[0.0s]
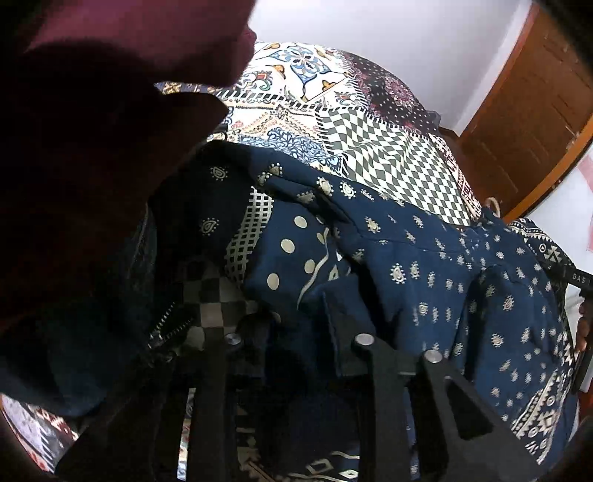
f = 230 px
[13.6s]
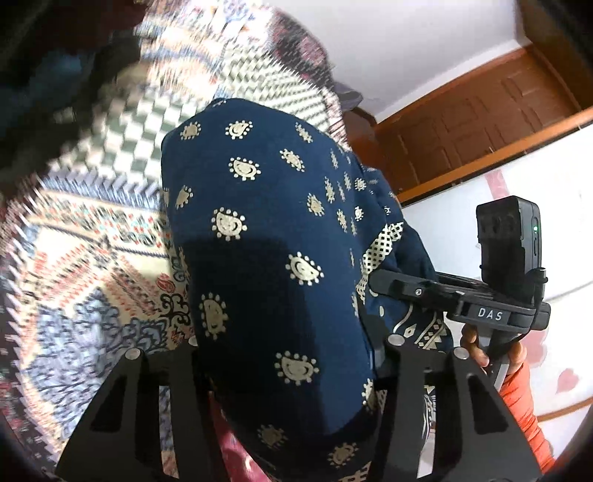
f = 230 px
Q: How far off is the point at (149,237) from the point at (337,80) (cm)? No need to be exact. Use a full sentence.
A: The straight-line distance between the point at (337,80) and the point at (149,237) is 177 cm.
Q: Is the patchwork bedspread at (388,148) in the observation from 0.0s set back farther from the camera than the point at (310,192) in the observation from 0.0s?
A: yes
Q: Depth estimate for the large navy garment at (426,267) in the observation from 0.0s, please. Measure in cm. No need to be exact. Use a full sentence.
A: The distance between the lens and the large navy garment at (426,267) in the observation from 0.0s is 14 cm.
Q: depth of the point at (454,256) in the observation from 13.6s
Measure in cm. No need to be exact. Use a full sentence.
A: The camera is separated from the point at (454,256) in the observation from 13.6s by 96 cm.
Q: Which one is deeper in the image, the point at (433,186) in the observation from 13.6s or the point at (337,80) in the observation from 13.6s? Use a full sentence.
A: Of the point at (337,80) in the observation from 13.6s and the point at (433,186) in the observation from 13.6s, the one with the larger depth is the point at (337,80) in the observation from 13.6s.
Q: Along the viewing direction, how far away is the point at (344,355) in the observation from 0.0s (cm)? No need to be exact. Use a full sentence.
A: Measured from the camera, the point at (344,355) in the observation from 0.0s is 7 cm away.
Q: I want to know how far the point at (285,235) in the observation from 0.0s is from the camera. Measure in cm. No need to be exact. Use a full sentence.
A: The point at (285,235) in the observation from 0.0s appears at a camera distance of 12 cm.
